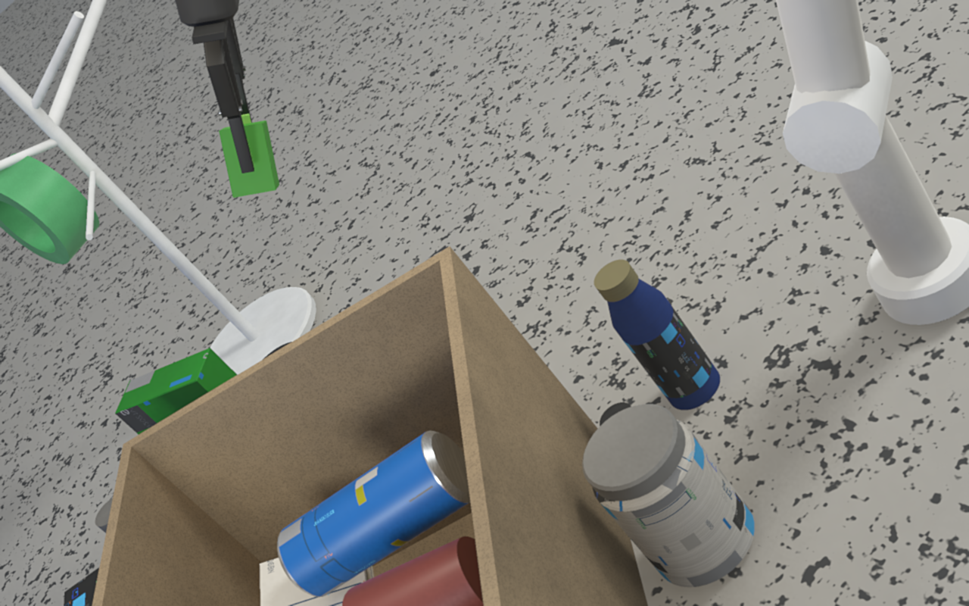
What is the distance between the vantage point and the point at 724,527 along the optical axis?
2.831 feet

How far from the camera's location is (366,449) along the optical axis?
3.355 ft

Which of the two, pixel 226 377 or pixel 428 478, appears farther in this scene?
pixel 226 377

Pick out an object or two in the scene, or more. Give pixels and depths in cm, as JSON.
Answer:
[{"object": "can", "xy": [375, 514], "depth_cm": 84.3}]

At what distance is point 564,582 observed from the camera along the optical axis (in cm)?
77.0

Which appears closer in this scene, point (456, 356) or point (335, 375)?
point (456, 356)

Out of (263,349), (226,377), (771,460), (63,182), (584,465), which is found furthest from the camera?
(263,349)

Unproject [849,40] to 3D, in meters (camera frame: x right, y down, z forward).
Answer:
(0.223, -0.160, 0.808)

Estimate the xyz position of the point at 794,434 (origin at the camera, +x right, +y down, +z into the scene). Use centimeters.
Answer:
(21.9, 9.3, 93.7)

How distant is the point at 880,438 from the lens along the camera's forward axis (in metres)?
0.891

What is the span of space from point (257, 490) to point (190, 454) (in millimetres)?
62

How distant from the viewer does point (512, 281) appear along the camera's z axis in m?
1.278

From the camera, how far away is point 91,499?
1455 mm

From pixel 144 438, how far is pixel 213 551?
105mm

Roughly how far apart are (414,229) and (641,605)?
0.664 meters

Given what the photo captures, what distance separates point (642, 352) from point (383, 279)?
0.501m

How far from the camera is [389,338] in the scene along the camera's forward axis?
0.965m

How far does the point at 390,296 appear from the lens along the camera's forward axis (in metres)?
0.944
